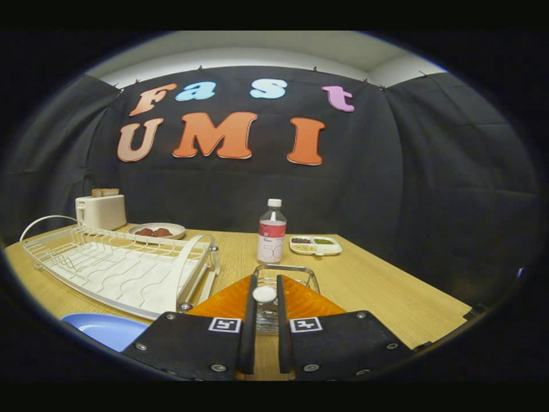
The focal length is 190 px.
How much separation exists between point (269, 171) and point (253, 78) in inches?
24.23

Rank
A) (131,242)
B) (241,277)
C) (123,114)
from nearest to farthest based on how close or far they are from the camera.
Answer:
(241,277), (131,242), (123,114)

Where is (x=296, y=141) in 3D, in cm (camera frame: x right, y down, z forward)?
(10.2, -33.2, 79.4)

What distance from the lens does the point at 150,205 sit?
746 mm

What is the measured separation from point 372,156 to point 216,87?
34.93 inches

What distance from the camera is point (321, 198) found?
0.817 meters

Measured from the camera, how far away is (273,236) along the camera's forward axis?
0.416m

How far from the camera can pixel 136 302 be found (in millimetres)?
186

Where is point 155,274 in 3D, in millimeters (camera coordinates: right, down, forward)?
(-228, 151, 284)

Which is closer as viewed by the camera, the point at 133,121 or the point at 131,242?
the point at 131,242

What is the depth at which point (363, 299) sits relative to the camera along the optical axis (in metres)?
0.283

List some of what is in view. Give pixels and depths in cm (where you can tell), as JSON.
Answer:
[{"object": "white wire dish rack", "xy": [119, 266]}, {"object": "bottle", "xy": [271, 232], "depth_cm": 41.5}, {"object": "spoon", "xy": [265, 294], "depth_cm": 10.3}, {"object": "toaster", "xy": [100, 210]}, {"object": "blue plate", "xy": [105, 329]}, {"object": "small wire basket", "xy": [299, 273]}]

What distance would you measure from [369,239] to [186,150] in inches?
39.14

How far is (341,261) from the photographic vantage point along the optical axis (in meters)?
0.486

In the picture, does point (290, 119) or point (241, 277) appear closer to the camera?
point (241, 277)

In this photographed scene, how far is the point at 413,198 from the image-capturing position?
0.765m

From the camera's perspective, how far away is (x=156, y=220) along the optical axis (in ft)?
2.462

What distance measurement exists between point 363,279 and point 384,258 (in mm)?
614
